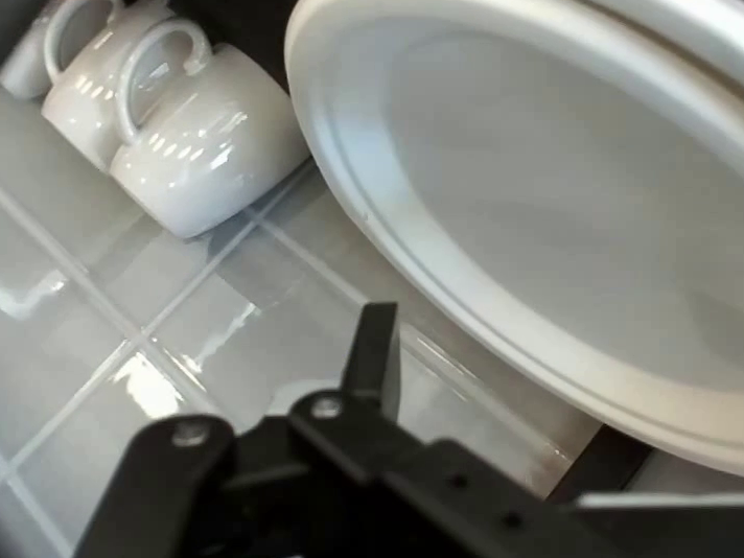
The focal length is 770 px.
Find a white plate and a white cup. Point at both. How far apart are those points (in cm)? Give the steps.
White plate: pixel (632, 251), depth ≈ 24.5 cm
White cup: pixel (214, 148), depth ≈ 44.1 cm
Difference across the image ≈ 20.5 cm
Depth difference = 44.1 - 24.5 = 19.6 cm
Total distance = √(difference across the image² + depth difference²) = √(20.5² + 19.6²) = 28.4 cm
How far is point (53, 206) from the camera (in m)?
0.535
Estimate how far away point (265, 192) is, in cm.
50.3
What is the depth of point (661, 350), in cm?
28.3
